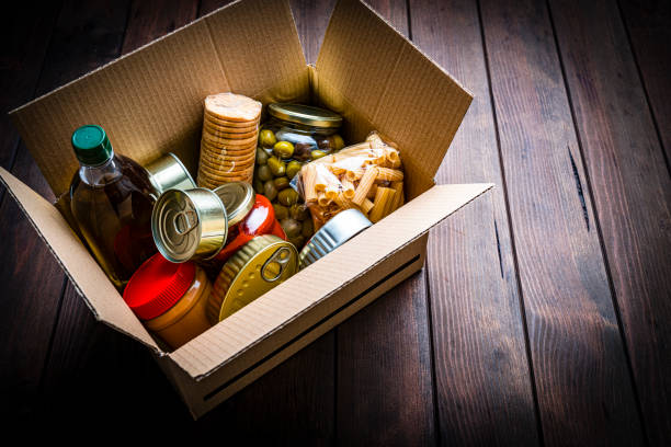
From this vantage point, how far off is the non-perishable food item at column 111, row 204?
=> ~714 mm
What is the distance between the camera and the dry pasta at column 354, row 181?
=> ~796 mm
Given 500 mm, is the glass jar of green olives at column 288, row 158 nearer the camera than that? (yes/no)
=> no
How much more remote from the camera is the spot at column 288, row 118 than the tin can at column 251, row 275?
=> ~150 mm
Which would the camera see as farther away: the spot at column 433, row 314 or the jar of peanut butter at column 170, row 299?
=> the spot at column 433, row 314
